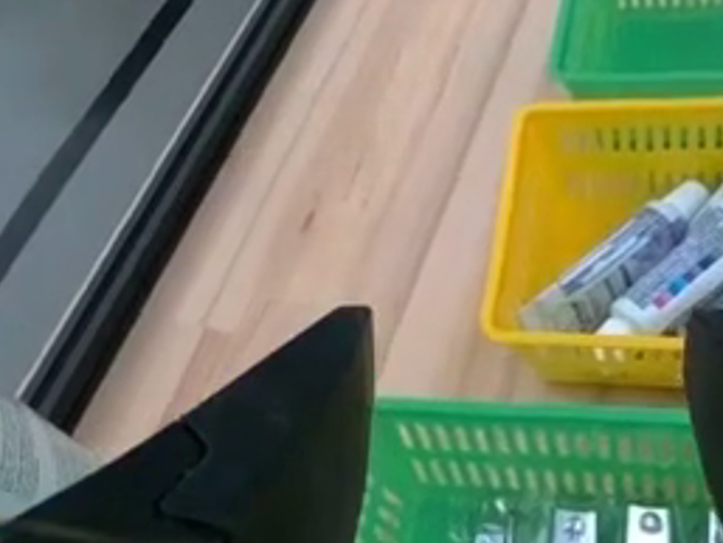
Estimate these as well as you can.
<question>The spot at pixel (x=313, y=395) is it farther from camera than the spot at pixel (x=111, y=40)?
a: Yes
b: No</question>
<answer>b</answer>
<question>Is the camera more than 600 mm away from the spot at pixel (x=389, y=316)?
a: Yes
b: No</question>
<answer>b</answer>
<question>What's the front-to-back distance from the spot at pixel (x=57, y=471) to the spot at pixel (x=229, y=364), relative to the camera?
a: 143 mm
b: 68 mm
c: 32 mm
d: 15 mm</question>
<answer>a</answer>
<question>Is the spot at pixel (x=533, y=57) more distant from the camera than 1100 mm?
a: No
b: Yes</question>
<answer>a</answer>
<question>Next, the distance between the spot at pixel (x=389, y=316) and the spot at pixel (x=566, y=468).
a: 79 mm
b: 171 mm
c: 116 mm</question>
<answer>c</answer>
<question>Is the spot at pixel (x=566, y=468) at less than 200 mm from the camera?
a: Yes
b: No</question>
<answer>b</answer>
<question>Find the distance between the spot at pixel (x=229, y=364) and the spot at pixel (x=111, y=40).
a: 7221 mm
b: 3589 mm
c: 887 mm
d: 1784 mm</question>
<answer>d</answer>
